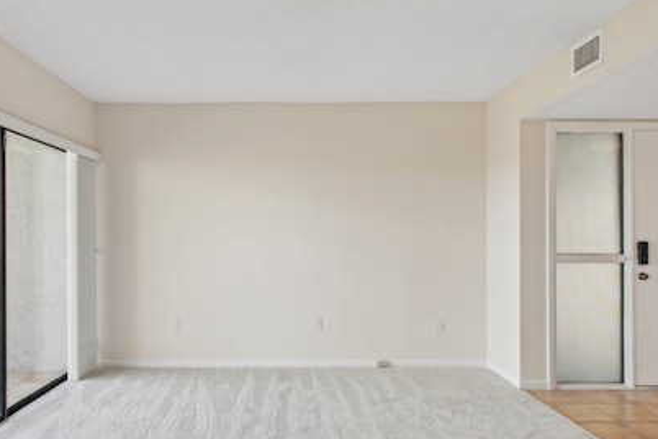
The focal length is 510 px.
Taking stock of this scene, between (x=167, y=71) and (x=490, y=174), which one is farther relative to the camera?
(x=490, y=174)

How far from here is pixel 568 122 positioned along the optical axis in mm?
4505

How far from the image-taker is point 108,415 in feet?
11.3

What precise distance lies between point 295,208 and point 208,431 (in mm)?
2359

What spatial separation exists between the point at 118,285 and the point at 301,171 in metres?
2.11

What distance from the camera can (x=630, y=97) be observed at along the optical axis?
3.79 m

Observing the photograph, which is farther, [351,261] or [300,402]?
[351,261]

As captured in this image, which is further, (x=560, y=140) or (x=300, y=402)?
(x=560, y=140)

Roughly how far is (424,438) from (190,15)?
115 inches

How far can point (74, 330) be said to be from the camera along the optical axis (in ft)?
14.2

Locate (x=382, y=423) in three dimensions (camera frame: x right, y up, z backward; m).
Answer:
(0.35, -1.38, -3.45)

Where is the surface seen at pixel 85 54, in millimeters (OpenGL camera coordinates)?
(-1735, 1168, -3556)

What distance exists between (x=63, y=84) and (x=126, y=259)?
66.1 inches

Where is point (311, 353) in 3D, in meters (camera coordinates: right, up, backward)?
(-0.18, -1.30, -4.95)

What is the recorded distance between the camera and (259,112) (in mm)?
5004

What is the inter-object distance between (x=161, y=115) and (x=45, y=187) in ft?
4.23

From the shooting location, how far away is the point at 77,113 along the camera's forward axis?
4472mm

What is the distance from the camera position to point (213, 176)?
4.94 m

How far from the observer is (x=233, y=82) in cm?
431

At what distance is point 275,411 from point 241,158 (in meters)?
2.45

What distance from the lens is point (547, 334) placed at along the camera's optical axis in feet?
14.6
